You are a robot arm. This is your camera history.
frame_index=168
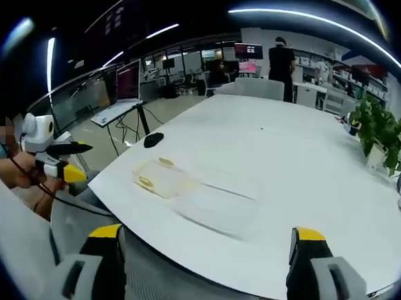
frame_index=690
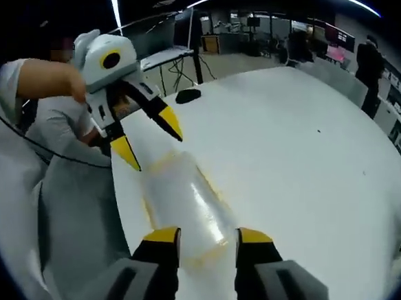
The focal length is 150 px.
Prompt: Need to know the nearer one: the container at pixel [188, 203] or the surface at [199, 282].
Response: The surface at [199, 282].

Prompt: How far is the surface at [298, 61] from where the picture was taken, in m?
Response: 1.62 m.

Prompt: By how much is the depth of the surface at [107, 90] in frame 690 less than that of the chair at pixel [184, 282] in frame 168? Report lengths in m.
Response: 0.03 m.

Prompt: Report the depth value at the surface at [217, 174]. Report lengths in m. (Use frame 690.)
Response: 0.30 m.

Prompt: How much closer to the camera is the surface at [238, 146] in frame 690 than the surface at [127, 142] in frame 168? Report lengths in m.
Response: 1.85 m.

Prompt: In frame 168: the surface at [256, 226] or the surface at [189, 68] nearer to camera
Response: The surface at [256, 226].

